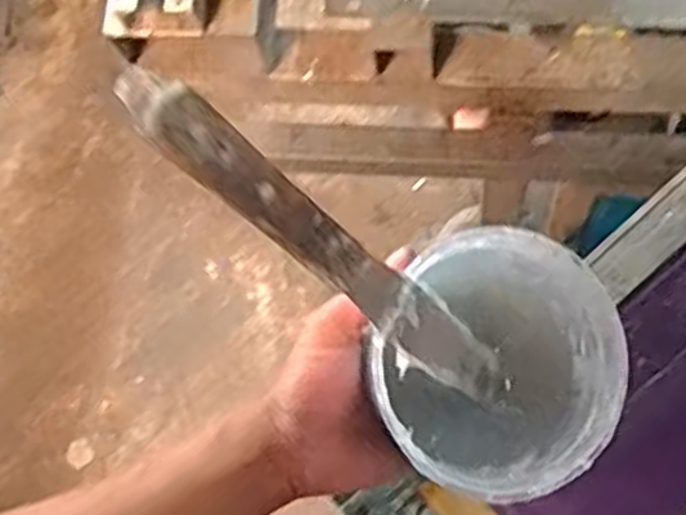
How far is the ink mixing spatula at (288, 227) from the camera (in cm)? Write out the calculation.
Edge pixels: (120, 72), (499, 394)
Real size ≈ 21.7 cm
Size in pixels = √((499 − 120)² + (394 − 72)²) = 497 px
Focal length ≈ 910 px
Depth = focal length × real size ÷ size in pixels = 910 × 21.7 ÷ 497 = 39.7 cm
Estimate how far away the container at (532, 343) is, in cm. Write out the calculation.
Edge pixels: (496, 226), (496, 504)
Real size ≈ 14.8 cm
Size in pixels = 504 − 226 = 278 px
Depth = focal length × real size ÷ size in pixels = 910 × 14.8 ÷ 278 = 48.4 cm
